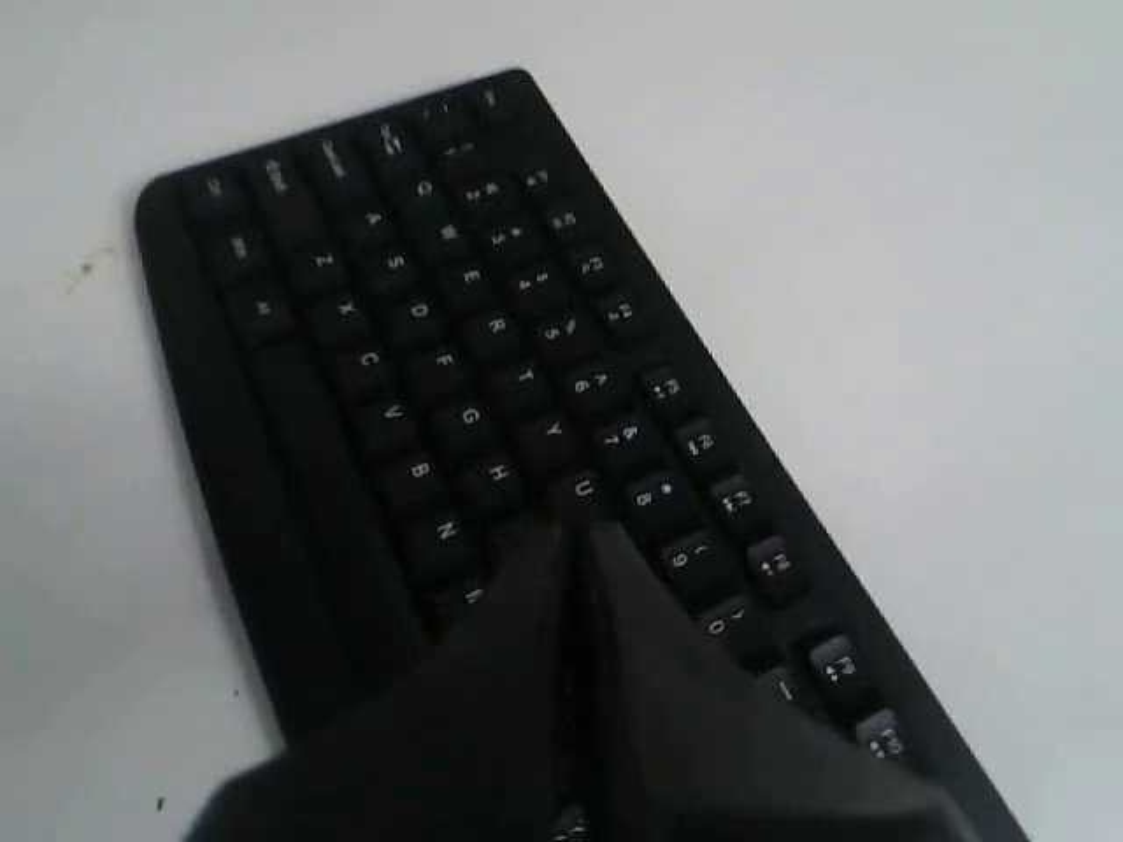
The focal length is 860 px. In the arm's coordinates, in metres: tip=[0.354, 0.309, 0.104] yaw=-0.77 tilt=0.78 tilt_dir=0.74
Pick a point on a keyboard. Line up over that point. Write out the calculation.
Keyboard: at (351, 332)
Spot straight below the gripper: (527, 700)
Gap right in the image ≈ -0.055 m
Gap up in the image ≈ 0.098 m
Image right, in the arm's axes = (cos(yaw), sin(yaw)) = (cos(-0.77), sin(-0.77)) = (0.718, -0.696)
Image up, in the arm's axes = (-sin(yaw), cos(yaw)) = (0.696, 0.718)
Move = gap right · image right + gap up · image up = -0.055 · (0.718, -0.696) + 0.098 · (0.696, 0.718) = (0.029, 0.109) m
Target = tip + move = (0.354, 0.309) + (0.029, 0.109) = (0.383, 0.418) m
Distance to move = √(0.029² + 0.109²) = 0.113 m
Lined up before moving (within 0.02 m)? 0.113 ≥ 0.02, so no
